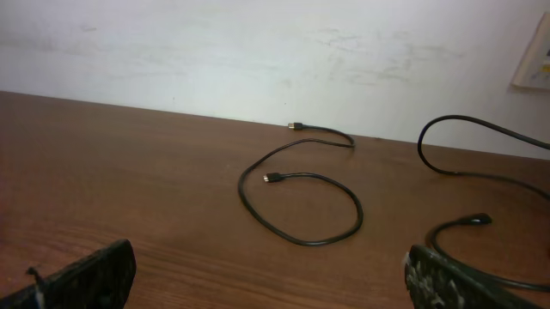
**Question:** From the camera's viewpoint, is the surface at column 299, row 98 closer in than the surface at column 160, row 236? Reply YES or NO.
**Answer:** NO

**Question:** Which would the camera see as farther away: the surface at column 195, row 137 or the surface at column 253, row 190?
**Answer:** surface at column 195, row 137

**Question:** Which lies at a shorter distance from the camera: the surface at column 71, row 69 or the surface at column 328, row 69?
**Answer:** surface at column 328, row 69

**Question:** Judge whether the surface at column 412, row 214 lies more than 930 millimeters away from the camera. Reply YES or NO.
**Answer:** NO

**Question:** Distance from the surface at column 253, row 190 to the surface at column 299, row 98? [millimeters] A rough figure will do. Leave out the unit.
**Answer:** 267

